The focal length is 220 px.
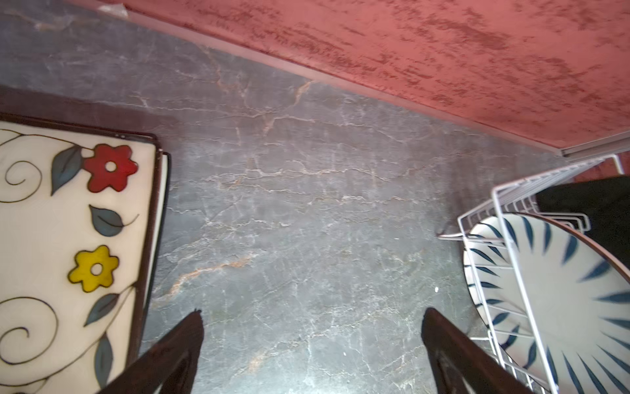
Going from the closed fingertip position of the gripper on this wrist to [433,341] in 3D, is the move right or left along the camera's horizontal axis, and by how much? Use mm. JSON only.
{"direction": "right", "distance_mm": 48}

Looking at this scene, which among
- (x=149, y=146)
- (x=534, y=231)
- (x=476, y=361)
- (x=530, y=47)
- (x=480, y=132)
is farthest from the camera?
(x=480, y=132)

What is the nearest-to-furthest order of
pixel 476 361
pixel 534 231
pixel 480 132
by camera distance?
pixel 476 361, pixel 534 231, pixel 480 132

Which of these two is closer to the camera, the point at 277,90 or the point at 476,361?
the point at 476,361

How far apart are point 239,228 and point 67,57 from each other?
245 millimetres

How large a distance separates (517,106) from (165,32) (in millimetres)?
586

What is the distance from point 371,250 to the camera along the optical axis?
1.029ft

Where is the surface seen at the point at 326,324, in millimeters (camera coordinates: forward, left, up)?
(273, -17, -148)

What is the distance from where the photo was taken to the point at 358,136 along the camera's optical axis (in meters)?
0.342

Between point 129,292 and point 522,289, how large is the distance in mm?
376

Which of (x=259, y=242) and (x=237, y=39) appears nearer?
(x=259, y=242)

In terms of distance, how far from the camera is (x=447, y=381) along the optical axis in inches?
3.15

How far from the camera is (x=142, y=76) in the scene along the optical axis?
0.255 m

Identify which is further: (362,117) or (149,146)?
(362,117)

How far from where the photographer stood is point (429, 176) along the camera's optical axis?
1.235 ft

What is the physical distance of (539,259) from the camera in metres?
0.250

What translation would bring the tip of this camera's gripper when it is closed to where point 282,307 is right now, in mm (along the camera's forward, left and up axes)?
(166, 34, -72)

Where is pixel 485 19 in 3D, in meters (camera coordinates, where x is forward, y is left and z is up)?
(0.263, -0.206, 0.196)

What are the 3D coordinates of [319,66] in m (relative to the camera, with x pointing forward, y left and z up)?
(0.341, -0.010, 0.185)

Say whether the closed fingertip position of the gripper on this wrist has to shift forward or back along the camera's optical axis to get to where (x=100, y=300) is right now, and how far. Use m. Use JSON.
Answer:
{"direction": "forward", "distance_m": 0.083}

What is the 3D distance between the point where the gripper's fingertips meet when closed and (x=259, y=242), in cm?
18.1

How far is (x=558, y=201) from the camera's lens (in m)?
0.382

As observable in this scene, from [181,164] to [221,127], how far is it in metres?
0.062

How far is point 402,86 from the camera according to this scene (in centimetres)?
38.1

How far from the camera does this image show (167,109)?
25.7cm

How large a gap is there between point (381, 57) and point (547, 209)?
0.393 m

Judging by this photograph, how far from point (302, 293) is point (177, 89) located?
0.900 ft
